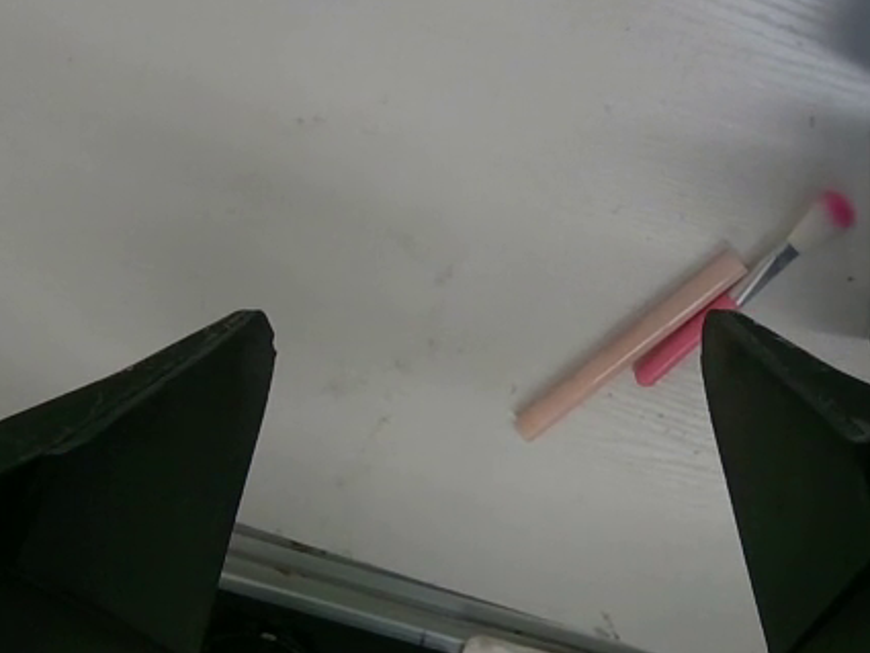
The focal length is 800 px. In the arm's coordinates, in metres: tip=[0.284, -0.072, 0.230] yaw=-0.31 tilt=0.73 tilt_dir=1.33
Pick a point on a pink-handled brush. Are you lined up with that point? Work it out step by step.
Pink-handled brush: at (830, 215)
Where the gripper would land, going straight down: (530, 195)
Gap right in the image ≈ 0.133 m
Gap up in the image ≈ -0.008 m
Image right, in the arm's axes = (cos(yaw), sin(yaw)) = (cos(-0.31), sin(-0.31)) = (0.952, -0.305)
Image up, in the arm's axes = (-sin(yaw), cos(yaw)) = (0.305, 0.952)
Move = gap right * image right + gap up * image up = 0.133 * (0.952, -0.305) + (-0.008) * (0.305, 0.952) = (0.124, -0.048) m
Goal = tip + move = (0.284, -0.072) + (0.124, -0.048) = (0.408, -0.120) m
Distance to move = sqrt(0.124^2 + (-0.048)^2) = 0.133 m
Lined up (within 0.02 m)? 0.133 >= 0.02, so no
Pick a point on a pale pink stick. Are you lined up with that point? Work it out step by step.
Pale pink stick: at (725, 269)
Where the gripper would land, going straight down: (530, 195)
Gap right in the image ≈ 0.087 m
Gap up in the image ≈ -0.033 m
Image right, in the arm's axes = (cos(yaw), sin(yaw)) = (cos(-0.31), sin(-0.31)) = (0.952, -0.305)
Image up, in the arm's axes = (-sin(yaw), cos(yaw)) = (0.305, 0.952)
Move = gap right * image right + gap up * image up = 0.087 * (0.952, -0.305) + (-0.033) * (0.305, 0.952) = (0.073, -0.058) m
Goal = tip + move = (0.284, -0.072) + (0.073, -0.058) = (0.357, -0.130) m
Distance to move = sqrt(0.073^2 + (-0.058)^2) = 0.093 m
Lined up (within 0.02 m)? 0.093 >= 0.02, so no
